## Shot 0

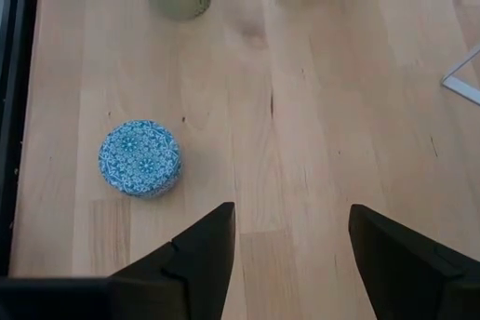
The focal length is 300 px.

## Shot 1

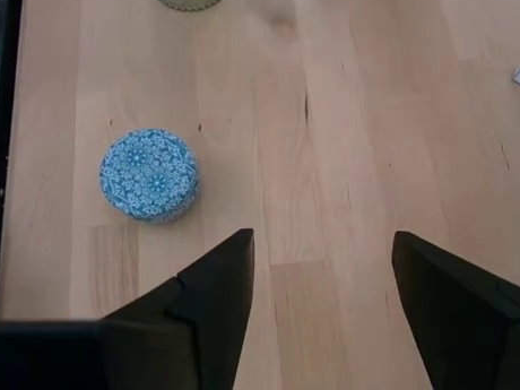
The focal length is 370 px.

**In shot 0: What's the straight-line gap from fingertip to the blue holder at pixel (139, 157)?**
Approximately 17.2 cm.

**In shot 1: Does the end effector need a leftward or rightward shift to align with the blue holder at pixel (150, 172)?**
Left.

